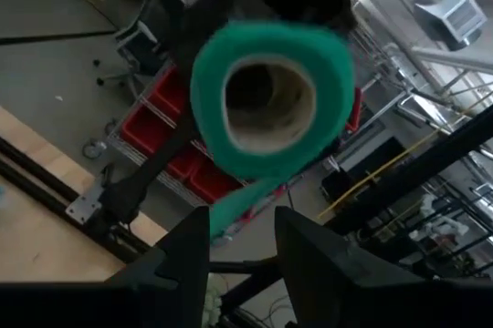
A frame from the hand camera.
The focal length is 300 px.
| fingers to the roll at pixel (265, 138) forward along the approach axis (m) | 0.008 |
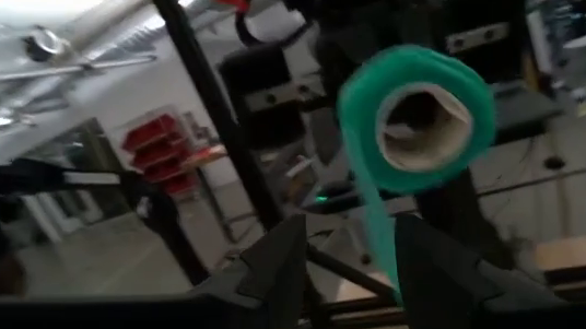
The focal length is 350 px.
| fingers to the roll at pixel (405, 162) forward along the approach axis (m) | 0.024 |
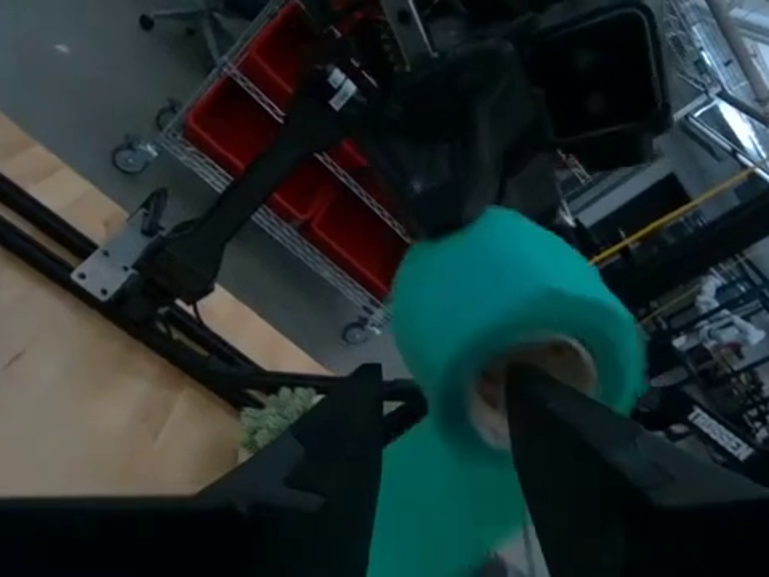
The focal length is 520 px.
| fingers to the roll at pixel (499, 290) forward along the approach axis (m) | 0.016 |
